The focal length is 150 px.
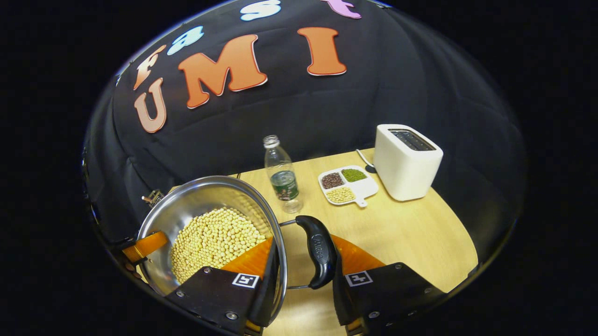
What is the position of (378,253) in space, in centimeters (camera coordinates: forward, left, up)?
(22.3, -15.4, -18.3)

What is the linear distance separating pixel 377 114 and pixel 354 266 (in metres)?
0.66

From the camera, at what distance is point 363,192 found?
1.180 ft

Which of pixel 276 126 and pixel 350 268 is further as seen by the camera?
pixel 276 126

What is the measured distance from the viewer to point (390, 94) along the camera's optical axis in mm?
479

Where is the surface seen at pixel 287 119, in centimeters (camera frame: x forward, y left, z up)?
(53.1, 4.8, 22.1)

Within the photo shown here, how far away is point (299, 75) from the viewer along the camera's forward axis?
1.399ft

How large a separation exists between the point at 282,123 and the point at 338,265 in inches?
21.39

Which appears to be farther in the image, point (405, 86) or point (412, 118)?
point (412, 118)

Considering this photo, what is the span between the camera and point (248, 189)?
16.6 cm

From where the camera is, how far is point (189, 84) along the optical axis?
13.93 inches

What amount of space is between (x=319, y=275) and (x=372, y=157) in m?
0.52

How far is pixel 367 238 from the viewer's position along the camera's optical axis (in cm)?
26.1

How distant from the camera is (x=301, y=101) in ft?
1.62

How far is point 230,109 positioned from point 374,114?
58.0 centimetres

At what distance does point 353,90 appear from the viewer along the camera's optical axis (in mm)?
477

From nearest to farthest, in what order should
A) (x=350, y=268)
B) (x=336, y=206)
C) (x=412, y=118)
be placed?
(x=350, y=268)
(x=336, y=206)
(x=412, y=118)

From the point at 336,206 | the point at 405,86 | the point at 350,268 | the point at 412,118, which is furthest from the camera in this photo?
the point at 412,118

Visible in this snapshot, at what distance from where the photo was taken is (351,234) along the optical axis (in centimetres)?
28.0

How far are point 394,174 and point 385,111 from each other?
0.41 meters

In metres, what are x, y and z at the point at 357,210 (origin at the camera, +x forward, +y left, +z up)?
(0.331, -0.138, -0.106)

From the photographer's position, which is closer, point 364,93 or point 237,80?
point 237,80

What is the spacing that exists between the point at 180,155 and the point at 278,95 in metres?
0.54
